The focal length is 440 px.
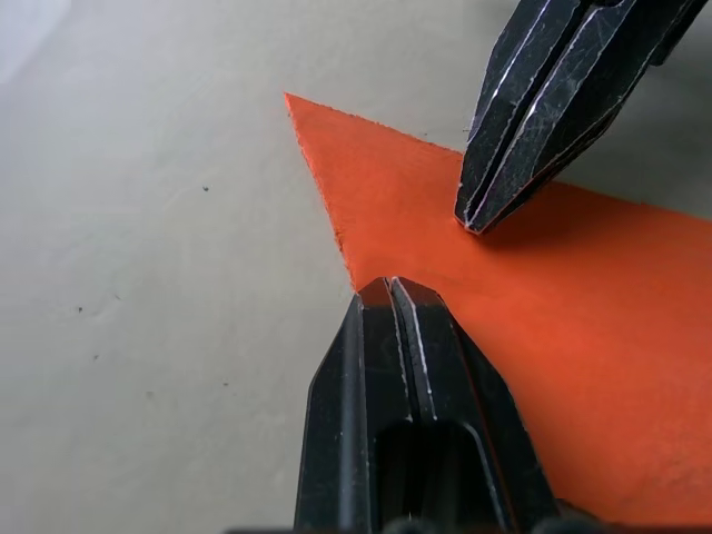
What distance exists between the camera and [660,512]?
79mm

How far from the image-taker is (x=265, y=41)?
0.480 ft

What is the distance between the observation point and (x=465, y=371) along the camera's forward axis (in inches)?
2.54

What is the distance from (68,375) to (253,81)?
0.319ft

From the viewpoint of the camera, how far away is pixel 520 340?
9.5 cm

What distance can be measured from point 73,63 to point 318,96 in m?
0.084

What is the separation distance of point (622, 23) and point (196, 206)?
10.5 centimetres

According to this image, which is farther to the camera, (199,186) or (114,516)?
(199,186)

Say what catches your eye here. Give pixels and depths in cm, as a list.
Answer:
- point (303, 110): 13.1 cm

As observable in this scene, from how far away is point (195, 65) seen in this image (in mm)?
142

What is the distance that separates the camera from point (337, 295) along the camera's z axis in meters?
0.104

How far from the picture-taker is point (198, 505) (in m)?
0.086

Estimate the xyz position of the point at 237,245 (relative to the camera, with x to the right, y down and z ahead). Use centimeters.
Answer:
(-3.0, -0.5, 11.2)

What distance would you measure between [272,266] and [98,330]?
44 millimetres

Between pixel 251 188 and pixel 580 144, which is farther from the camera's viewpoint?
pixel 251 188

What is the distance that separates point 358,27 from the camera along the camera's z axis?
14.8 centimetres

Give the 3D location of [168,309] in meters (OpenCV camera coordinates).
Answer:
(-0.045, 0.011, 0.105)
